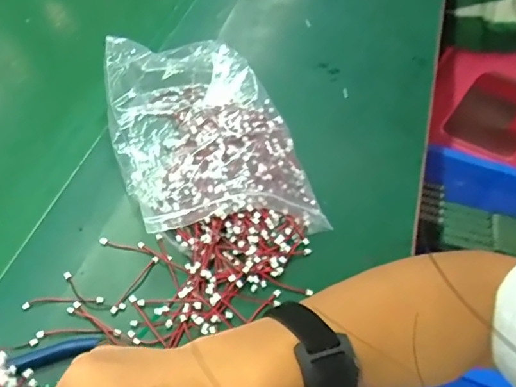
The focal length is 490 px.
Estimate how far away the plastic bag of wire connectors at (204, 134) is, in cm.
44.7
